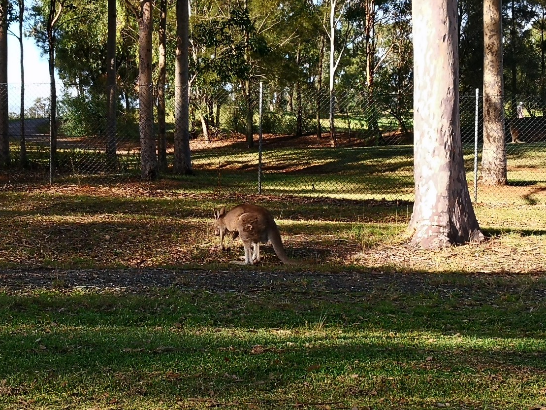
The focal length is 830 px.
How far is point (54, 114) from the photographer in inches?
769

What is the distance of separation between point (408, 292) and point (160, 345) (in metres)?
3.76

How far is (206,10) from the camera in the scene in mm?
38541

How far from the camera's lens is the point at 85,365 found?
19.0 feet

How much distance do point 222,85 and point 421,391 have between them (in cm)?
3177

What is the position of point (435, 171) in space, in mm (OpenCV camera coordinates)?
(2462, -501, 12613)

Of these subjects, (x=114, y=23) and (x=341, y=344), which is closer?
(x=341, y=344)

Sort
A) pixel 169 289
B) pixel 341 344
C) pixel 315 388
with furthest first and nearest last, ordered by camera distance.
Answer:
pixel 169 289
pixel 341 344
pixel 315 388

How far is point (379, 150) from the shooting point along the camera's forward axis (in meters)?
30.9

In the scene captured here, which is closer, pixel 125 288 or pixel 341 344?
pixel 341 344

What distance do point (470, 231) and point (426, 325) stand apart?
5356 millimetres

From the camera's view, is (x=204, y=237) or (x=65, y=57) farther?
(x=65, y=57)

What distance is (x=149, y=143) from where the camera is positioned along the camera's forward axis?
21.0m

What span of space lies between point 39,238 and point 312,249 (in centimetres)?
402

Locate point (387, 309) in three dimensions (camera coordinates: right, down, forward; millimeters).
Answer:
(1145, 1049, 8336)

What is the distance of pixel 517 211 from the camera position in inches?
660

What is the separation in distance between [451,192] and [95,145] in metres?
20.5

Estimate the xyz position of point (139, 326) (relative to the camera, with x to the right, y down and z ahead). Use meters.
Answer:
(-1.16, 1.06, 7.22)

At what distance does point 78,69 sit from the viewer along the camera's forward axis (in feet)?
184

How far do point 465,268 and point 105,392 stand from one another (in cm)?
701

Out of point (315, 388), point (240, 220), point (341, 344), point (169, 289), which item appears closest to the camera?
point (315, 388)

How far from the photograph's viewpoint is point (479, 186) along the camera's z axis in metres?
21.6

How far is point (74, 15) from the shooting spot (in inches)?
1774
